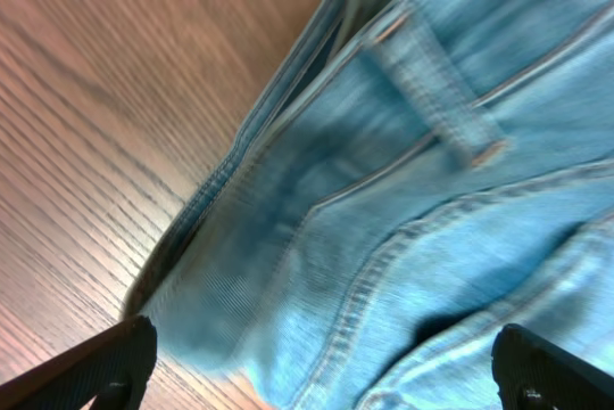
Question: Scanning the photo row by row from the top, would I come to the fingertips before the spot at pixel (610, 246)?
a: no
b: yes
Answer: a

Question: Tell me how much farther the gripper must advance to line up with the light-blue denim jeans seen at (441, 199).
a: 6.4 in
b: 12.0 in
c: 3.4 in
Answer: c

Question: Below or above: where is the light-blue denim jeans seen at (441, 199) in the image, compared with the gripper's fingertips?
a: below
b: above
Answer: b

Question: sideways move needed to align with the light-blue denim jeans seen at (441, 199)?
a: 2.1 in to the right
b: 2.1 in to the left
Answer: a

